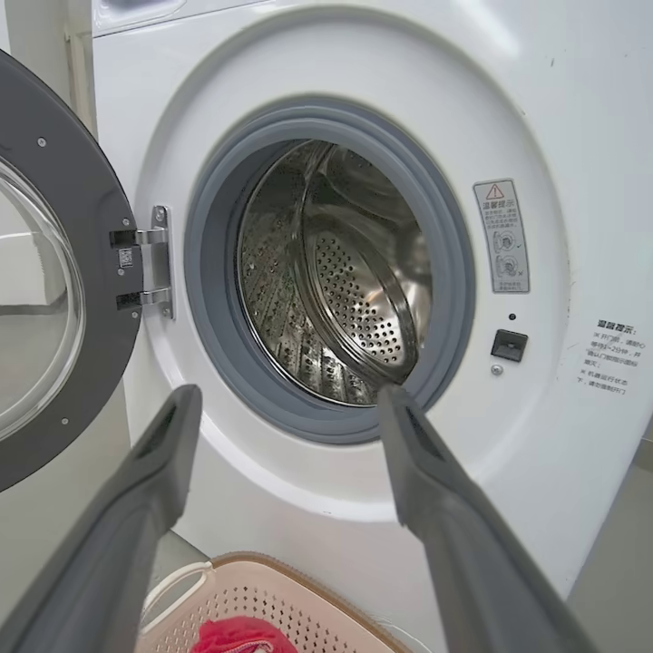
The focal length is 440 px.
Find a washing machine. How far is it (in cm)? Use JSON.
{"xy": [350, 209], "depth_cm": 74.1}
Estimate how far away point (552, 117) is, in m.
0.275
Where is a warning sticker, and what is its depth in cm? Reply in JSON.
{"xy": [495, 193], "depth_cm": 32.0}
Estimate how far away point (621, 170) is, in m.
0.260
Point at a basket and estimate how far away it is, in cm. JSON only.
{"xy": [249, 586], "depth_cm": 53.7}
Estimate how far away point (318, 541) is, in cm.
50.2
